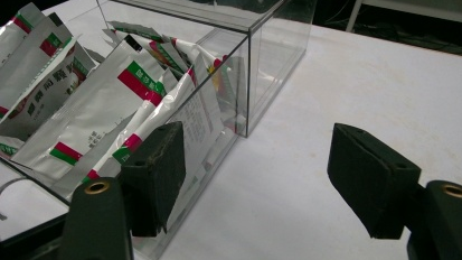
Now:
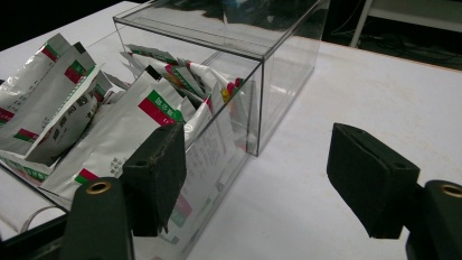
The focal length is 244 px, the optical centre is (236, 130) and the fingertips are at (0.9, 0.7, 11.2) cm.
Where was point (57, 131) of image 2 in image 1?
[33, 106]
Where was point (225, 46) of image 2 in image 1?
[210, 19]
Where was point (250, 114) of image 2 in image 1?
[238, 94]
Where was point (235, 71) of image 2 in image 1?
[223, 49]
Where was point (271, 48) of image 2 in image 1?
[257, 21]
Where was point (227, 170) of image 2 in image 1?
[215, 150]
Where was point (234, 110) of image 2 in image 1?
[221, 88]
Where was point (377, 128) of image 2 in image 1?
[368, 109]
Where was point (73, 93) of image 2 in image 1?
[48, 65]
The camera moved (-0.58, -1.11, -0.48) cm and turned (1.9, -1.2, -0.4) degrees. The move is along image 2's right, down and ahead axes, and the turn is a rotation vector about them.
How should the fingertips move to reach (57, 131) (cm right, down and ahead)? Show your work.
Same point in image 1: (33, 106)
Lens distortion: small, but there's too little parallax to triangulate reliably
Depth ≈ 15.2 cm
Right of the camera ≈ -11.3 cm
Down from the camera ≈ 0.1 cm
From the fingertips = (right, down, depth) - fingertips = (-11.3, 0.1, 15.2) - (0.9, 0.7, 11.2) = (-12.2, -0.6, 4.0) cm
Between the fingers? no
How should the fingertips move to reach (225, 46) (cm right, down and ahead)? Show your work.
Same point in image 1: (210, 19)
Lens distortion: small
Without the rotation = (210, 19) rotated by (-1.9, 1.2, 0.4) degrees = (216, 29)
Disparity in y = 29 - 46 = -17 px
Pixels from centre = 29 - 130 = -101 px
Depth = (focal length * move down - pixels from centre * move ahead) / disparity = (244 * (-1.11) - (-101) * (-0.48)) / (-17) = (-270.84 - 48.48) / (-17) = -319.32 / (-17) = 18.8 cm
Right of the camera = (x - centre x) * depth / focal length = (225 - 236) * 18.8 / 244 = -0.8 cm
Down from the camera = (y - centre y) * depth / focal length = (46 - 130) * 18.8 / 244 = -6.5 cm
From the fingertips = (right, down, depth) - fingertips = (-0.8, -6.5, 18.8) - (0.9, 0.7, 11.2) = (-1.7, -7.2, 7.6) cm
Between the fingers? no
